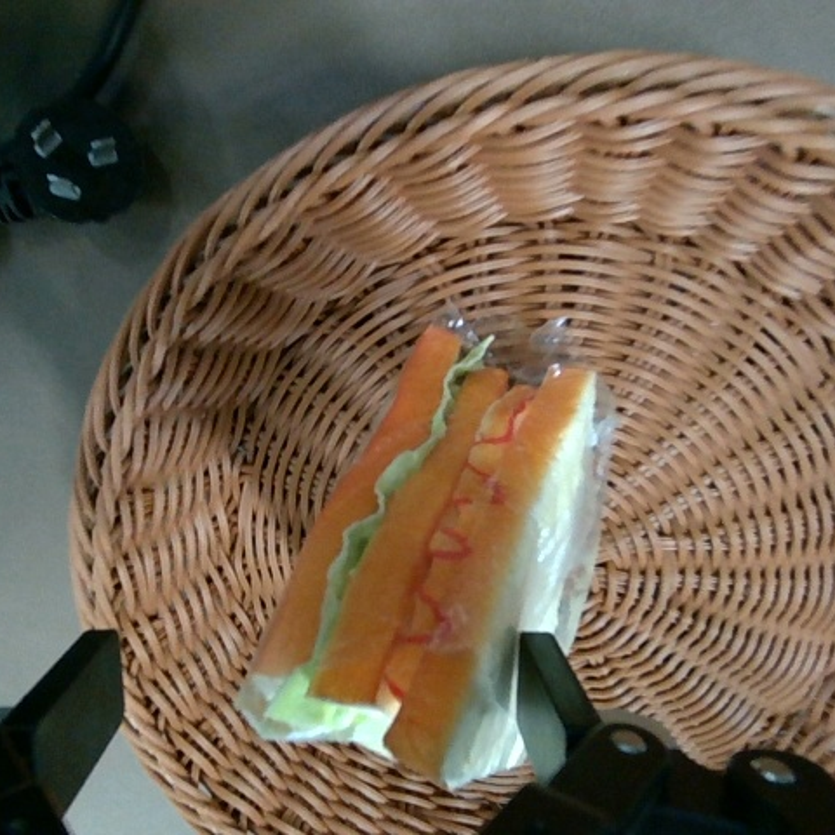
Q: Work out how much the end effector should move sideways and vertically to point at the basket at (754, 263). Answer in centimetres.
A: Right by 12.2 cm, up by 9.3 cm.
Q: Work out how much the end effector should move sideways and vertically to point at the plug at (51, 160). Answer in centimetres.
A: Left by 8.3 cm, up by 12.3 cm.
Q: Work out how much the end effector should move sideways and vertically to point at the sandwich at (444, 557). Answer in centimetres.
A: Right by 2.6 cm, up by 2.9 cm.
